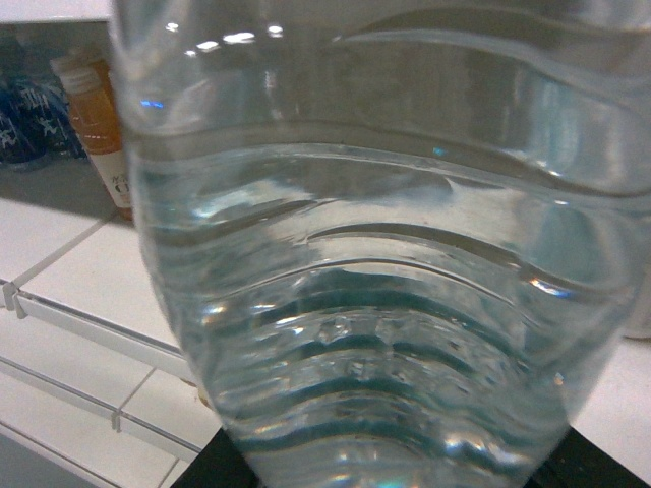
Q: Which is the more faraway one, pixel (163, 428) or pixel (109, 180)?
A: Pixel (163, 428).
Q: Which is the more faraway one, pixel (11, 281) or pixel (146, 445)?
A: Pixel (146, 445).
Q: Which is the more faraway one, pixel (128, 382) or pixel (55, 292)?
A: Pixel (128, 382).
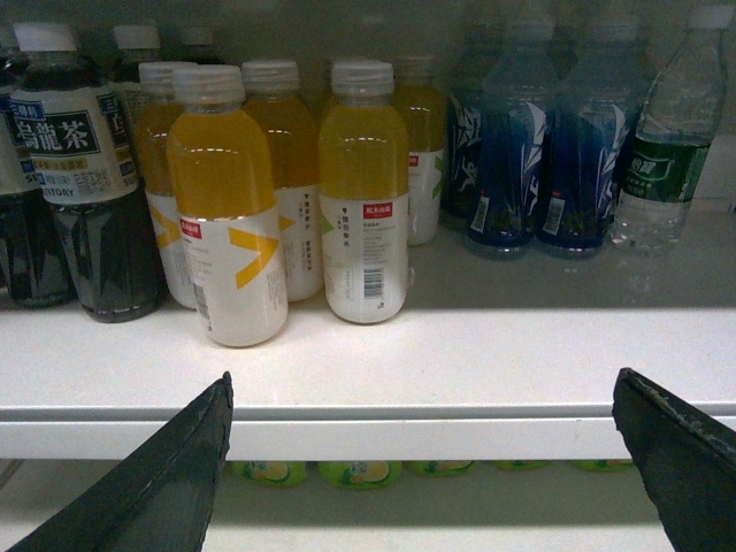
Q: Which is the more faraway one, pixel (63, 266) or pixel (267, 436)?
A: Pixel (63, 266).
Q: Which is the more faraway one, pixel (12, 116) or pixel (671, 222)?
A: Pixel (671, 222).
Q: Which is the more faraway one, pixel (182, 251) or pixel (217, 107)?
A: Pixel (182, 251).
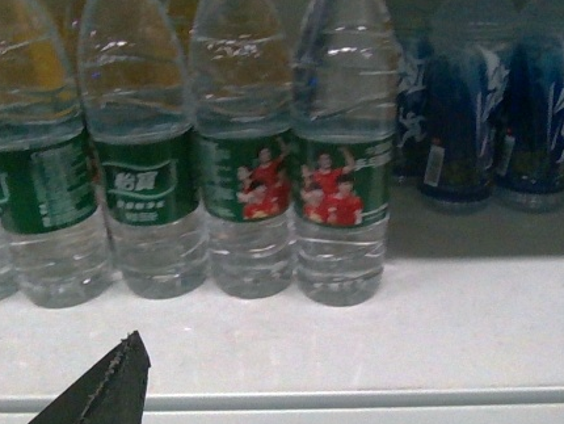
Q: Which is the more faraway one, the white shelf board located at (407, 345) or pixel (531, 51)?
A: Pixel (531, 51).
Q: Which is the more faraway one, pixel (433, 180) or pixel (314, 155)?
A: Pixel (433, 180).
